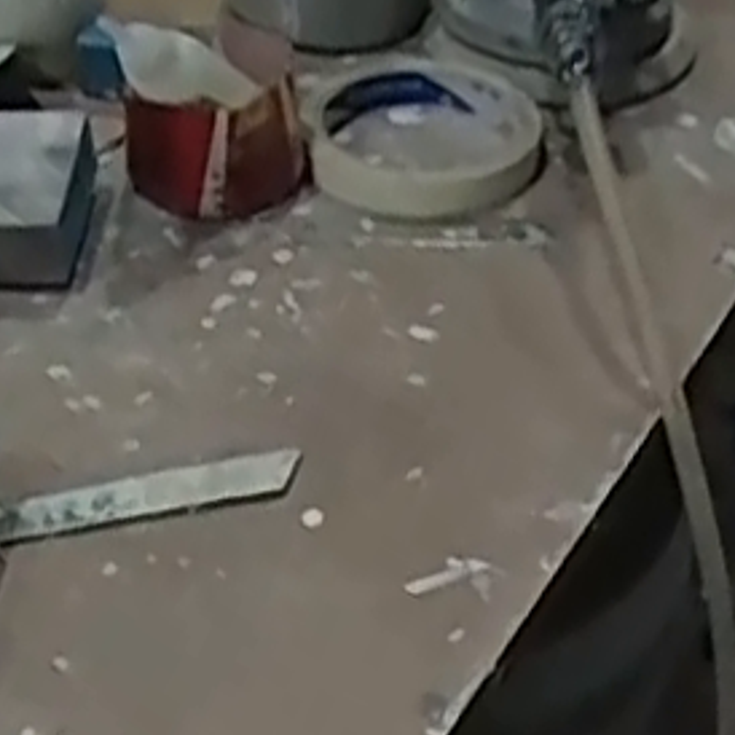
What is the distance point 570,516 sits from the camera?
46.5cm

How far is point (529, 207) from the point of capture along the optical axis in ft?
1.986

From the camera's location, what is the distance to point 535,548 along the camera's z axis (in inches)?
17.99

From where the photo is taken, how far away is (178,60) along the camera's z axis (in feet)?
1.772

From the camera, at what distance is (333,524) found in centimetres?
46.3

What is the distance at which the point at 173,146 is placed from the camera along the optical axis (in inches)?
22.60

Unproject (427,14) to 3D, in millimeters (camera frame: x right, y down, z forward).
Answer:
(27, -158, 710)

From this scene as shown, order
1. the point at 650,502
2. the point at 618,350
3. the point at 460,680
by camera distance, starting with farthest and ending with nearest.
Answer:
the point at 650,502, the point at 618,350, the point at 460,680

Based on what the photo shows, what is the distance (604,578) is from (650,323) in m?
0.166

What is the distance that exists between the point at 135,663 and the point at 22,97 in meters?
0.307

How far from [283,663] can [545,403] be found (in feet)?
0.460

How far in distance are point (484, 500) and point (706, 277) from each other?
14.1 cm

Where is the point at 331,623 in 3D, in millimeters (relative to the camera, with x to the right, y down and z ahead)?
(-10, 71, 433)

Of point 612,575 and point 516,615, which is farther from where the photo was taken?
point 612,575

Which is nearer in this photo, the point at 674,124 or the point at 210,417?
the point at 210,417

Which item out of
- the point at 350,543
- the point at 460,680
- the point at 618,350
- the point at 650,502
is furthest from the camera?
the point at 650,502

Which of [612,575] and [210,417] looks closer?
[210,417]

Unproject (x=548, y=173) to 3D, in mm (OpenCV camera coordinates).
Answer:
(73, -78, 635)

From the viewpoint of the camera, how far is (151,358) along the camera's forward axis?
0.519 meters

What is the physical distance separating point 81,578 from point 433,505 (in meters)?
0.107

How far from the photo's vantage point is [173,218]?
0.586 meters

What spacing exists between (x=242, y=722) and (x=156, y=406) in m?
0.129

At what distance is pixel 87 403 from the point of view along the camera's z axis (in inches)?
19.80
